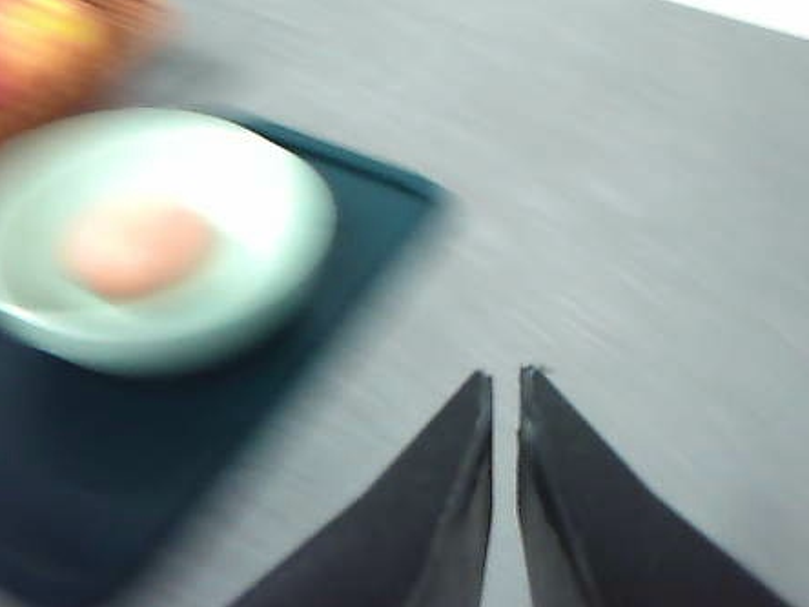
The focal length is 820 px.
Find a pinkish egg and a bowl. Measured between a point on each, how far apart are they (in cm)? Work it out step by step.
Pinkish egg: pixel (135, 250), depth ≈ 37.6 cm
Bowl: pixel (254, 223), depth ≈ 36.5 cm
Difference in the image plane ≈ 5.8 cm
Depth difference = 37.6 - 36.5 = 1.1 cm
Total distance = √(difference in the image plane² + depth difference²) = √(5.8² + 1.1²) = 5.9 cm
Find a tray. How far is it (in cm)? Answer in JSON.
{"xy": [71, 496], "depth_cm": 30.2}
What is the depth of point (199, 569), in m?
0.291
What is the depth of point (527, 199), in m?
0.466
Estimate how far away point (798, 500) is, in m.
0.340
